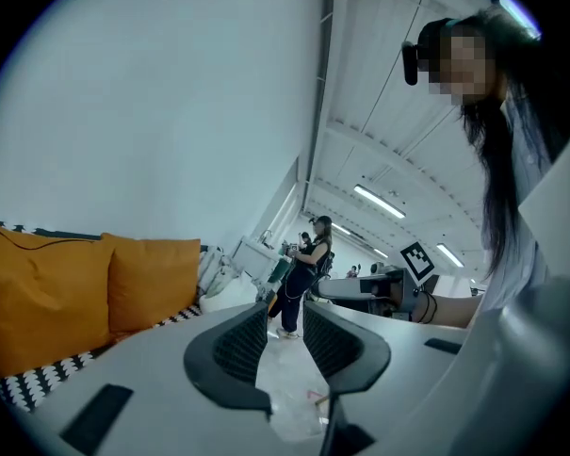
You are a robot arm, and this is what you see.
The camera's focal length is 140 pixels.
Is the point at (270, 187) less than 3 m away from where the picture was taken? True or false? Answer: True.
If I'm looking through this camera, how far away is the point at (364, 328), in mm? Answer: 62 mm.
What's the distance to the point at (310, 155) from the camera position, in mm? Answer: 2706 mm.
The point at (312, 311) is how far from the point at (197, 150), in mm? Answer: 723 mm.
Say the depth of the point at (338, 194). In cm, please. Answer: 346.8 cm.
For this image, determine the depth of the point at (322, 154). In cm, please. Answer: 259.3 cm.
